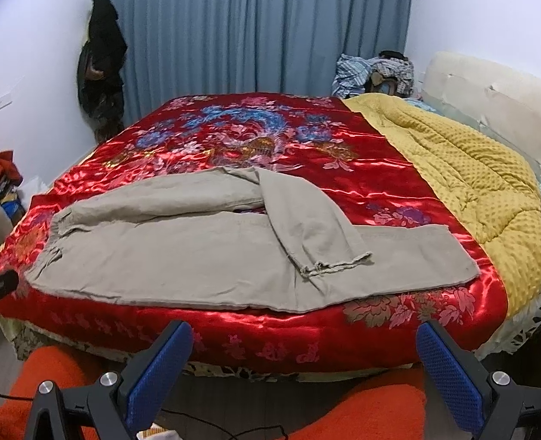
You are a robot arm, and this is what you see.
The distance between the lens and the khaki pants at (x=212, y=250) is 0.46 meters.
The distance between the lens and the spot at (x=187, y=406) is 0.64 meters.
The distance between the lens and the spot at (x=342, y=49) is 2.05 meters.
